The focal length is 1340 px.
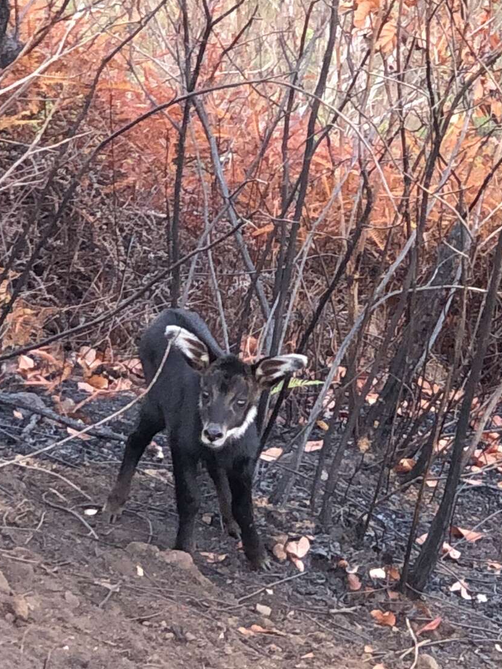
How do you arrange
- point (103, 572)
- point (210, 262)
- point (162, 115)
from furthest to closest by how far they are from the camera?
point (162, 115) > point (210, 262) > point (103, 572)

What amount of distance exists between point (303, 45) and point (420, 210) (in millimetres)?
926

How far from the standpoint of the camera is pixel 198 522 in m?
6.54

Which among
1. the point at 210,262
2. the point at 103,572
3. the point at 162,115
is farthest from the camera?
the point at 162,115

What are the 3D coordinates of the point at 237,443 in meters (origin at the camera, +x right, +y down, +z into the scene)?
(-0.06, 0.49, 6.03)

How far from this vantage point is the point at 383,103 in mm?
8209

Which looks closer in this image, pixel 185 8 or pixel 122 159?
pixel 185 8

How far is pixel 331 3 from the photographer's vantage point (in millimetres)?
5832

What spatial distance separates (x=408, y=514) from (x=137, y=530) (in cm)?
161

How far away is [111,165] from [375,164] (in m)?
3.25

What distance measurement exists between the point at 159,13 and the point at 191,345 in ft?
15.5

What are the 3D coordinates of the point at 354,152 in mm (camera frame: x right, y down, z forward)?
(534, -938, 6886)

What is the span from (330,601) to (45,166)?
3933 millimetres

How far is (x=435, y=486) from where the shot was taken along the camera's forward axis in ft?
21.8

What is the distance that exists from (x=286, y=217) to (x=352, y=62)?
31.7 inches

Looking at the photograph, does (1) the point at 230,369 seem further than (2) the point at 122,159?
No

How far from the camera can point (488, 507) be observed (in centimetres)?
744

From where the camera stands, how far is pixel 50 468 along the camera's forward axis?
6.45 meters

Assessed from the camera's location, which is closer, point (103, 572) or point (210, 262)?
point (103, 572)

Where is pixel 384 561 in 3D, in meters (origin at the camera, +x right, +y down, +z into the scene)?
(0.64, 1.08, 6.34)

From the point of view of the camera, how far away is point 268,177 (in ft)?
25.7

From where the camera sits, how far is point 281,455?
7413mm

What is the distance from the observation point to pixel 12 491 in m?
5.91
